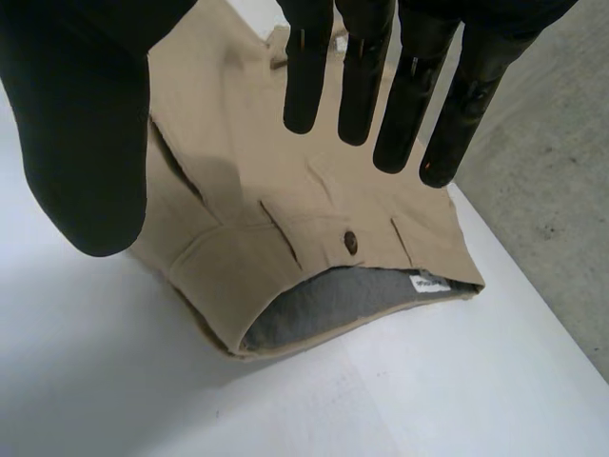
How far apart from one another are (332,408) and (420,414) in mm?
80

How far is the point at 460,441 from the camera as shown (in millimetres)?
257

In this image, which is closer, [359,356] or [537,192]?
[359,356]

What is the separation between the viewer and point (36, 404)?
0.424 ft

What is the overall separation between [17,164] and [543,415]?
1.555 ft

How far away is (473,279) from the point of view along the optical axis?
1.398ft

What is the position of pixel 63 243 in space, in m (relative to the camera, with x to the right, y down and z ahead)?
(-0.108, 0.008, 0.168)

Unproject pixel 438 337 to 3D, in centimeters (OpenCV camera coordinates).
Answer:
(11.8, 9.6, 32.1)

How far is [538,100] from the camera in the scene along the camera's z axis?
24.93 inches

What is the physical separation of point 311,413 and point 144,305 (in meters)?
0.101

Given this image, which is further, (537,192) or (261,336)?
(537,192)

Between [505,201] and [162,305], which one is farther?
[505,201]

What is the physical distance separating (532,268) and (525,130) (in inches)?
9.44

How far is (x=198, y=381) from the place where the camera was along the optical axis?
0.551ft

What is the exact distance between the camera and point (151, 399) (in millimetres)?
152

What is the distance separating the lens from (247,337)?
0.646 ft

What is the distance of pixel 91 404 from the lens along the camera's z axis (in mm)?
139
